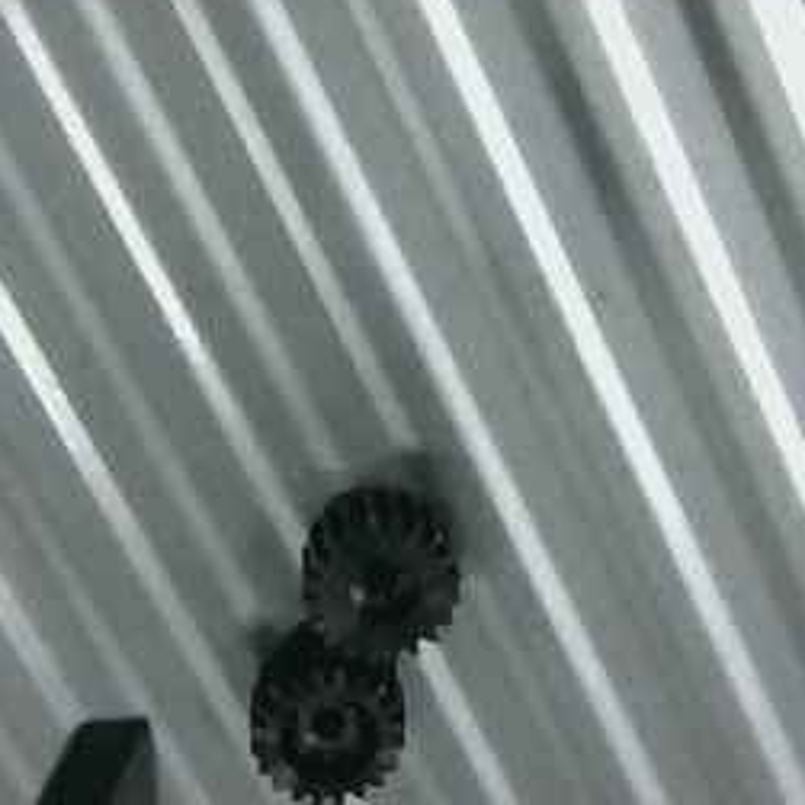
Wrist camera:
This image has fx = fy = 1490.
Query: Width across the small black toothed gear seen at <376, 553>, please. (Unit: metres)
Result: I'd estimate 0.021 metres.
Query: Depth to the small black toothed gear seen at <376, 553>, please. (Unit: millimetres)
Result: Roughly 200 millimetres.
